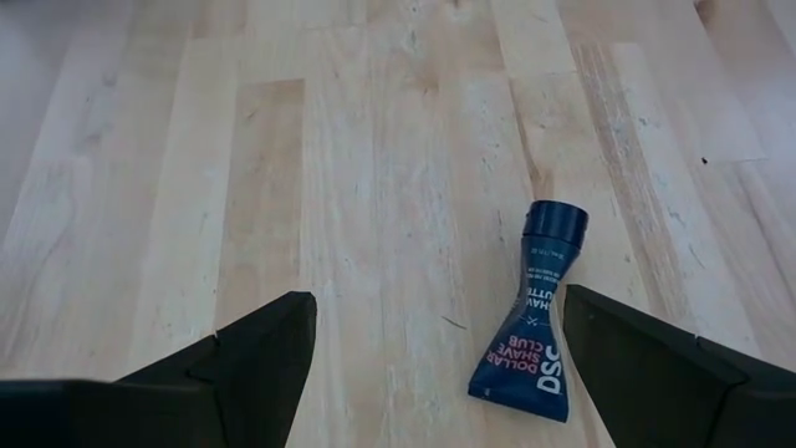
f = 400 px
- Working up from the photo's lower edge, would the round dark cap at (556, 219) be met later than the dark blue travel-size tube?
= yes
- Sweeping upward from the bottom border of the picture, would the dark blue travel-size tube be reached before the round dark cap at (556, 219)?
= yes
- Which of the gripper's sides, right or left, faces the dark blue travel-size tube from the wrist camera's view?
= right
